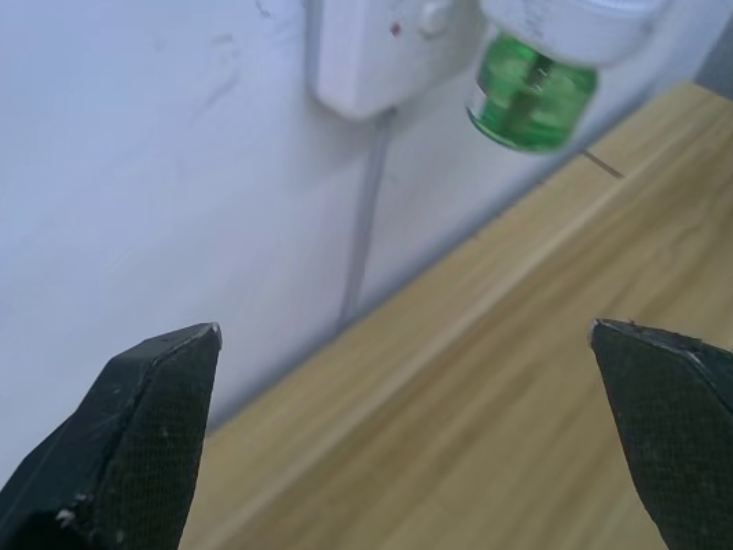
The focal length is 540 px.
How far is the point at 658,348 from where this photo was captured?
0.082 meters

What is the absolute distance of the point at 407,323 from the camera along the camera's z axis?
15.88 inches

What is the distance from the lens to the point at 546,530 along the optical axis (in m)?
0.314

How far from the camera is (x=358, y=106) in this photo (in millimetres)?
215

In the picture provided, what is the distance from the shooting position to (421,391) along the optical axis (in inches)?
14.58

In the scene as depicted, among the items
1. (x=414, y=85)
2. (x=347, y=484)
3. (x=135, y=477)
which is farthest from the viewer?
(x=347, y=484)

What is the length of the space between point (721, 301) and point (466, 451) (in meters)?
0.256

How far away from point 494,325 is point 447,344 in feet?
0.137

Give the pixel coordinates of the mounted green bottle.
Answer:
(531, 98)

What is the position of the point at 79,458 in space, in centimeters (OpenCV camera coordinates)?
(-3.3, 2.1, 6.1)

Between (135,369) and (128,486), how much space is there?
0.055 feet

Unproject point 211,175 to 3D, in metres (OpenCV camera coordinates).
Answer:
(-0.059, -0.038, 0.206)

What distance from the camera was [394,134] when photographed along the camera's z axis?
27.5 cm

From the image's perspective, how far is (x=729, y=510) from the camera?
0.212 ft

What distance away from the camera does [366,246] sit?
328mm

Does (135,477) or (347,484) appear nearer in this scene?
(135,477)

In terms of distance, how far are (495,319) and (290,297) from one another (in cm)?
17.9

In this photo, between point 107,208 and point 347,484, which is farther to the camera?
point 347,484
